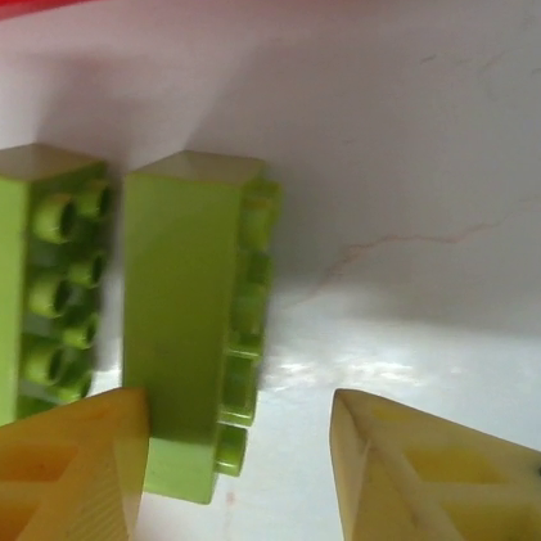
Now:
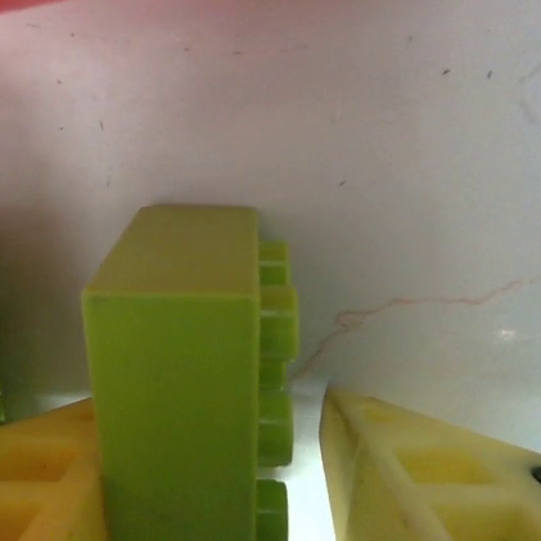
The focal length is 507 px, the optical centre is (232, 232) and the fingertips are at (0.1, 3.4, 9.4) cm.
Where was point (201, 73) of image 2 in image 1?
[251, 55]
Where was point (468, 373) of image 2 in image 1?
[447, 298]
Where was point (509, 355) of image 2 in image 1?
[482, 280]
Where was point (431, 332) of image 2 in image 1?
[417, 263]
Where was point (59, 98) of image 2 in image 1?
[152, 74]
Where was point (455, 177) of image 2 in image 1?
[433, 141]
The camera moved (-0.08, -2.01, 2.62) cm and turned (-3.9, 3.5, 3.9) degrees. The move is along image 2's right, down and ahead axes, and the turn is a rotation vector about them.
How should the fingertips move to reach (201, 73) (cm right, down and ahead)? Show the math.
In image 1: (251, 55)
Lens distortion: small
Corrected for the turn = (251, 55) rotated by (3.9, -3.5, -3.9) degrees = (207, 15)
Shift in y = 15 - 73 = -58 px
Pixels from centre = 15 - 232 = -217 px
Depth = (focal length * move down - pixels from centre * move ahead) / shift = (507 * (-2.01) - (-217) * 2.62) / (-58) = (-1019.07 - (-568.54)) / (-58) = -450.53 / (-58) = 7.8 cm
Right of the camera = (x - centre x) * depth / focal length = (201 - 232) * 7.8 / 507 = -0.5 cm
Down from the camera = (y - centre y) * depth / focal length = (73 - 232) * 7.8 / 507 = -2.4 cm
From the fingertips = (right, down, depth) - fingertips = (-0.5, -2.4, 7.8) - (0.1, 3.4, 9.4) = (-0.6, -5.8, -1.6) cm
Between the fingers? no
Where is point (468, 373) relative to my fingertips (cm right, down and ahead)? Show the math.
In image 1: (447, 298)
Lens distortion: small
Corrected for the turn = (447, 298) rotated by (3.9, -3.5, -3.9) degrees = (413, 249)
Shift in y = 249 - 373 = -124 px
Pixels from centre = 249 - 232 = 17 px
Depth = (focal length * move down - pixels from centre * move ahead) / shift = (507 * (-2.01) - 17 * 2.62) / (-124) = (-1019.07 - 44.54) / (-124) = -1063.61 / (-124) = 8.6 cm
Right of the camera = (x - centre x) * depth / focal length = (468 - 232) * 8.6 / 507 = 4.0 cm
Down from the camera = (y - centre y) * depth / focal length = (373 - 232) * 8.6 / 507 = 2.4 cm
From the fingertips = (right, down, depth) - fingertips = (4.0, 2.4, 8.6) - (0.1, 3.4, 9.4) = (3.9, -1.0, -0.8) cm
Between the fingers? maybe
